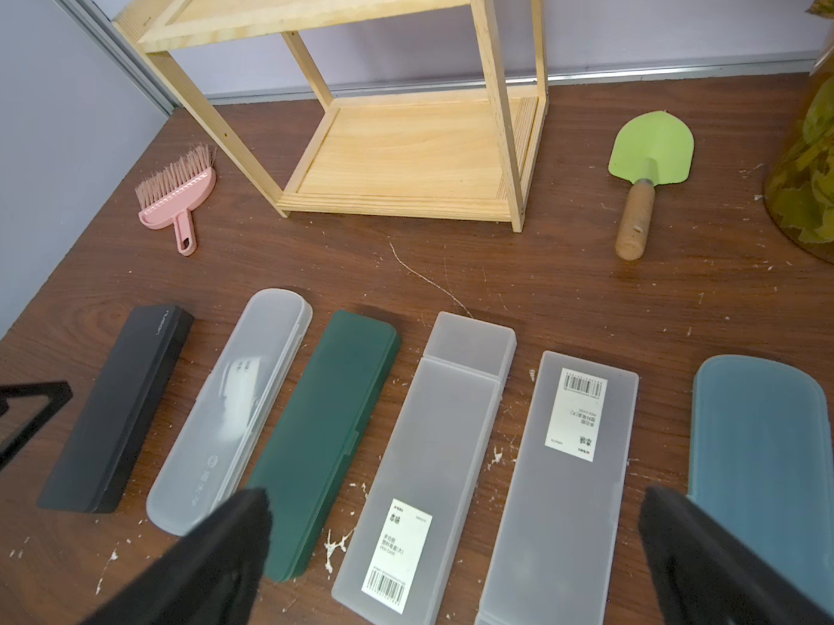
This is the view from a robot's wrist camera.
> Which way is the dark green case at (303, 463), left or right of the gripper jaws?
Pretty sure it's left.
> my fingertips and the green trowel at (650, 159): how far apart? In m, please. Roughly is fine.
Estimated at 0.41 m.
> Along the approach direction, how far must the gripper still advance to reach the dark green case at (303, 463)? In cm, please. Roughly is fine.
I'd say 18 cm.
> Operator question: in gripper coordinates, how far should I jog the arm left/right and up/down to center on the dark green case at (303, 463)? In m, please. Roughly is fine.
Go 0.12 m to the left and 0.19 m down.
